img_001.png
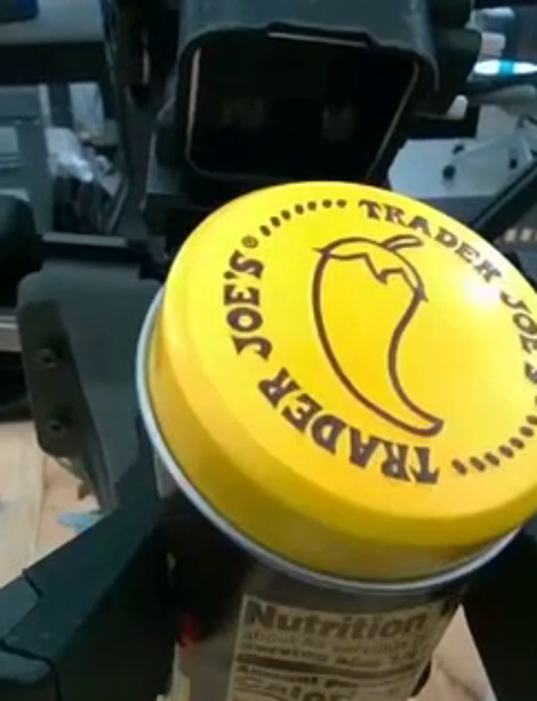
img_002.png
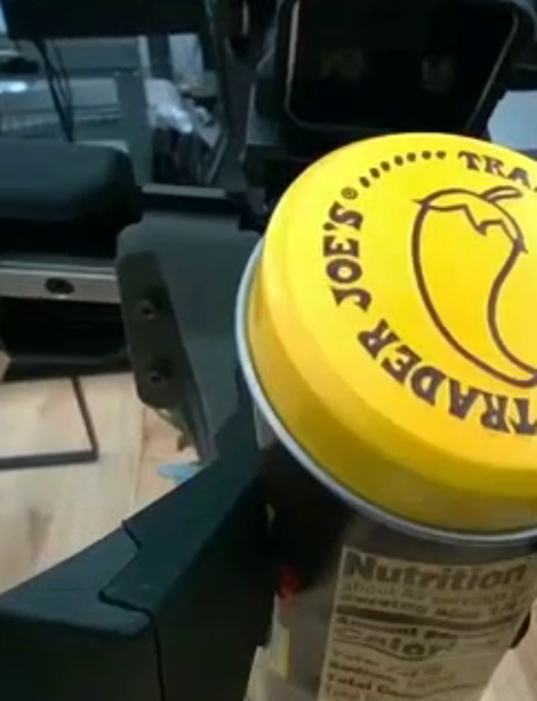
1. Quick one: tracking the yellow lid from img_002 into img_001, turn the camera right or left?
left
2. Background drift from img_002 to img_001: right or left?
left
